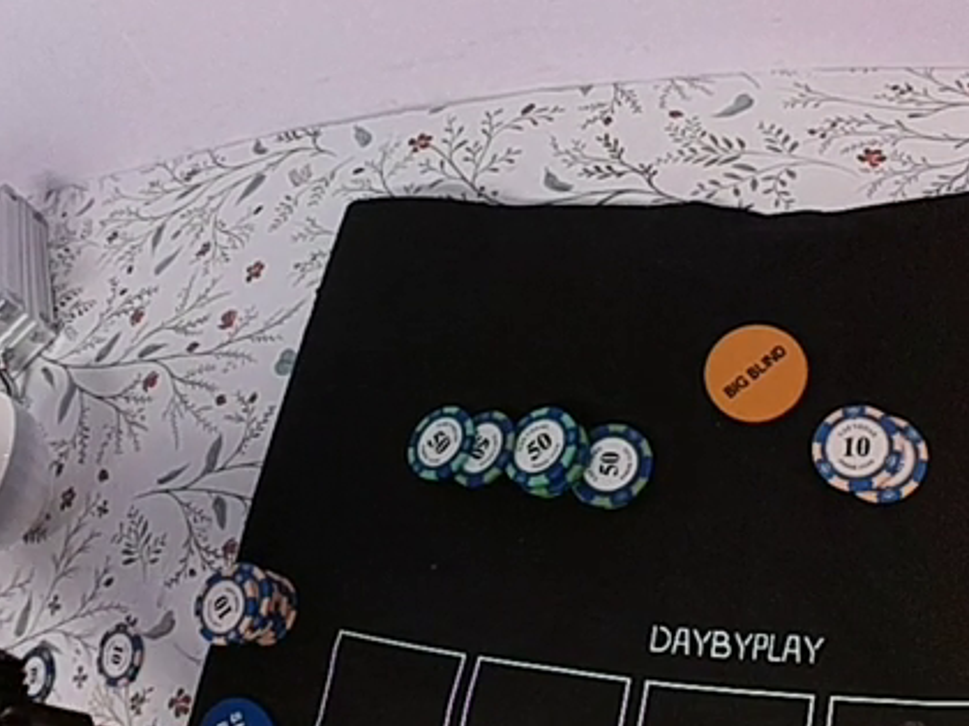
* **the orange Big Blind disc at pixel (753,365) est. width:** 5 cm
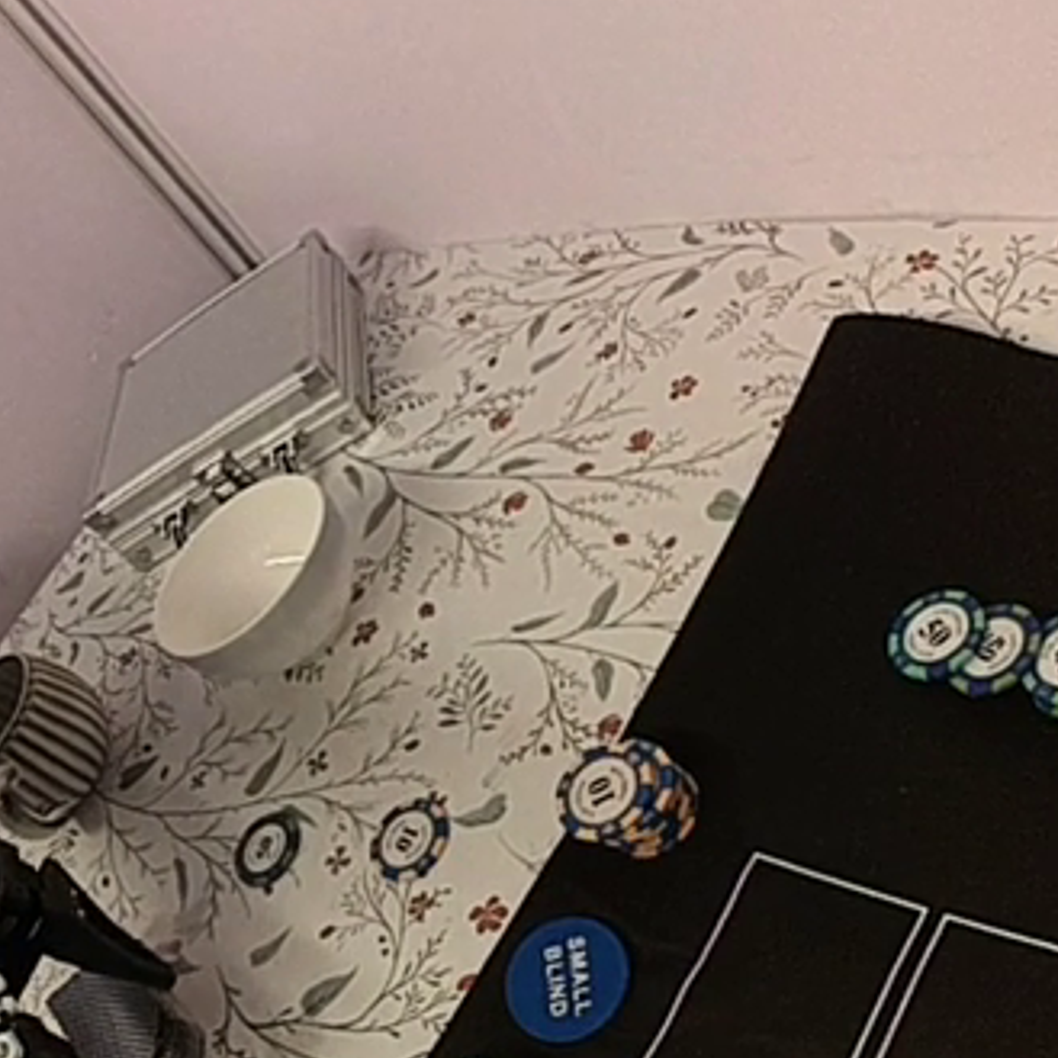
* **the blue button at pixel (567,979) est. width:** 5 cm
